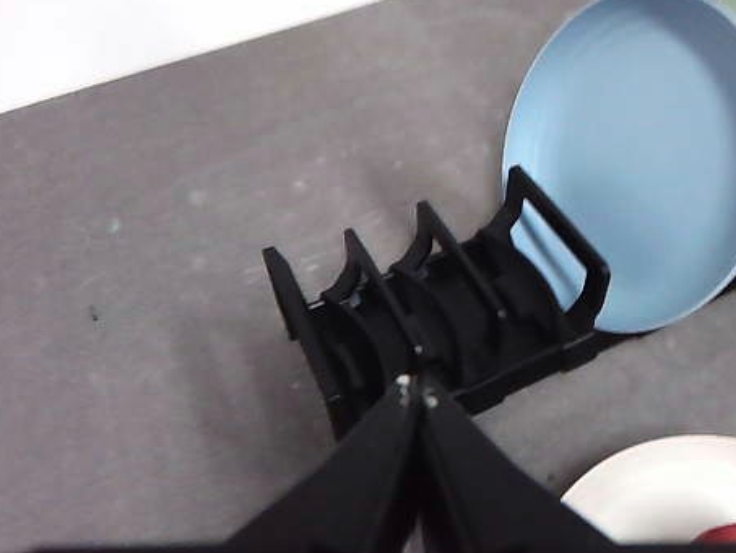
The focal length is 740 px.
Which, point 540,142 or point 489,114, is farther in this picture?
point 489,114

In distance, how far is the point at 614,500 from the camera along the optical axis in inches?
15.16

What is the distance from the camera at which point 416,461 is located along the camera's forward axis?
11.1 centimetres

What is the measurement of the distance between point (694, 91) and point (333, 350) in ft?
0.861

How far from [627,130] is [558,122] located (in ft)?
0.176

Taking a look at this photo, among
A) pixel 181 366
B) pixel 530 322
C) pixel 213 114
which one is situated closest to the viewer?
pixel 530 322

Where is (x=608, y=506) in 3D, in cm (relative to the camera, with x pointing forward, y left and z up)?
(38.4, -12.6, -12.0)

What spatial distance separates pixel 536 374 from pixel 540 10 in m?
0.431

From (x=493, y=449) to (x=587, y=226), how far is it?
1.297ft

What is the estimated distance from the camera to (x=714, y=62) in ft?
1.275

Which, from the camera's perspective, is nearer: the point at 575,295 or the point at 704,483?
the point at 704,483

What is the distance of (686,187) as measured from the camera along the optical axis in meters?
0.411

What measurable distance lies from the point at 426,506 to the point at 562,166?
0.413 metres

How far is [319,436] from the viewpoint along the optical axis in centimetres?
45.5

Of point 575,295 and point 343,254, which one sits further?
point 343,254

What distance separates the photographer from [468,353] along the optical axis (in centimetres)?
44.9

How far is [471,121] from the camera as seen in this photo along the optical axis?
0.631 metres

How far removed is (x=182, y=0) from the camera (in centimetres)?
70.0

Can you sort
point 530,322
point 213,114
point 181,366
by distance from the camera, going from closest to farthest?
point 530,322
point 181,366
point 213,114

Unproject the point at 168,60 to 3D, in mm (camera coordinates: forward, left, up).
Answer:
(735, 195, 212)

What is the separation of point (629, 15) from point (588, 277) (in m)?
0.159

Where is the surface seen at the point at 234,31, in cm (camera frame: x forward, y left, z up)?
(74.2, 13.3, 24.5)

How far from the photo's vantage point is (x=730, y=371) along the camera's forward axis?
17.65 inches
